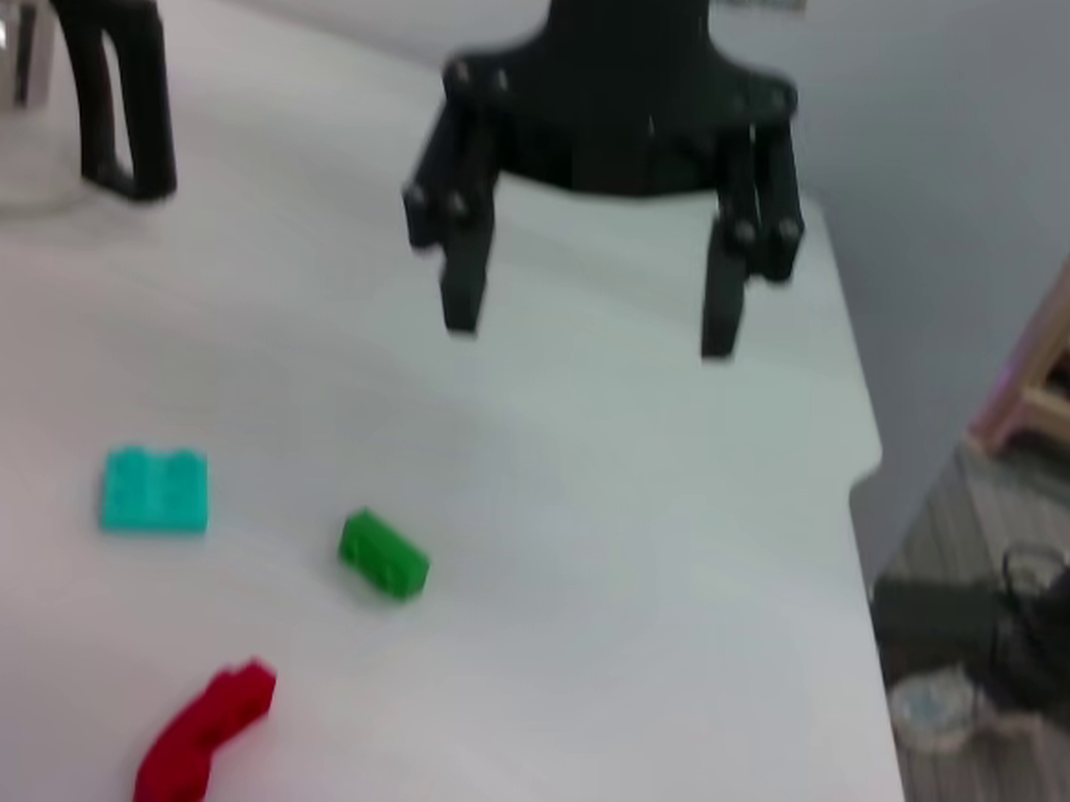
From the image, the width of the green block @ (382,554) is estimated at 1.8 centimetres.
In real life, the green block @ (382,554) is about 3.3 centimetres long.
In this image, the depth of the green block @ (382,554) is roughly 36.3 centimetres.
The distance from the camera to the teal block @ (156,489) comes out to 36.3 centimetres.
